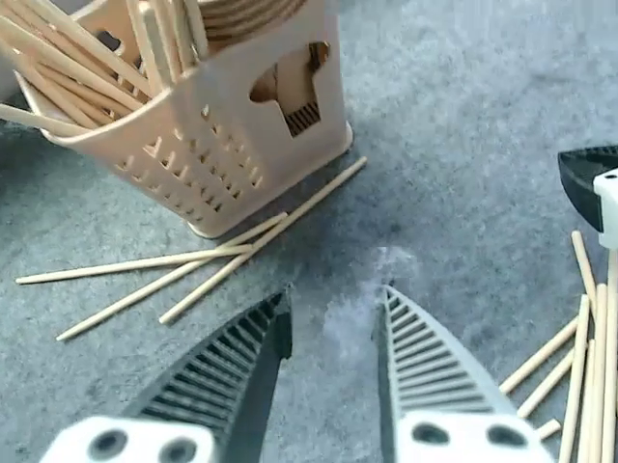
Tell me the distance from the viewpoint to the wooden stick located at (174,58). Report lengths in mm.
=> 175
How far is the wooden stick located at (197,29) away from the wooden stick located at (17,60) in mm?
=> 85
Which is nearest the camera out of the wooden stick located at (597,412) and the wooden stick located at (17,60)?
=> wooden stick located at (17,60)
